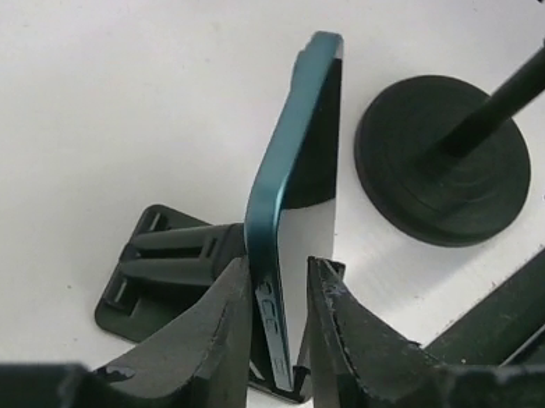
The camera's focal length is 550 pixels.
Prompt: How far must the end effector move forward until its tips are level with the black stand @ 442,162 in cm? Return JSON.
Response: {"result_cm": 13.8}

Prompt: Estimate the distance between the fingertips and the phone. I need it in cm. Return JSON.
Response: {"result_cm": 4.3}

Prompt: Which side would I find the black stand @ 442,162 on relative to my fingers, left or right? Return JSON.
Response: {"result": "right"}

